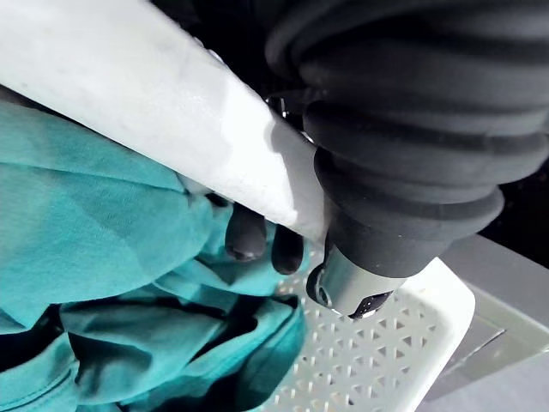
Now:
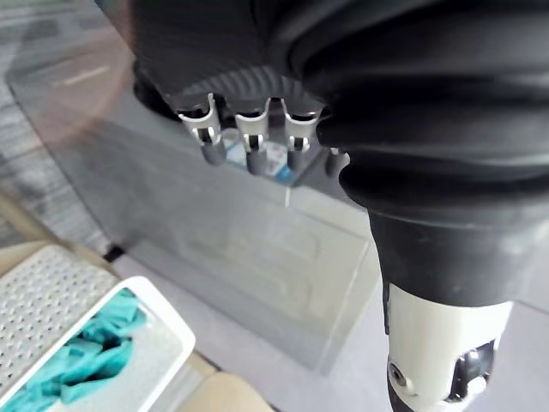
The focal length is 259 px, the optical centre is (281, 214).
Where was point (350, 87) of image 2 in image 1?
on the gripper
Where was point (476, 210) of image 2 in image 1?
on the gripper
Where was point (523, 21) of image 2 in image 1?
on the gripper
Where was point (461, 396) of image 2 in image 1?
on the gripper
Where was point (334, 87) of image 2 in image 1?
on the gripper
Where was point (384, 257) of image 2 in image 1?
on the gripper
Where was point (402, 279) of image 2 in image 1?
on the gripper
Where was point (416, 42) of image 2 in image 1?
on the gripper
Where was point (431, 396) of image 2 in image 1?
on the gripper
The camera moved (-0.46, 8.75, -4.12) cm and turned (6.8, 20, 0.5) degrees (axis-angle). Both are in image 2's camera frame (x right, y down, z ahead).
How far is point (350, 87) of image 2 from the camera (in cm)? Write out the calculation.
Match in image 1: it moves with the camera, so can't triangulate
Depth ≈ 5.5 cm
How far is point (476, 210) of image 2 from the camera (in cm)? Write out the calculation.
Match in image 1: it moves with the camera, so can't triangulate
Depth ≈ 4.8 cm
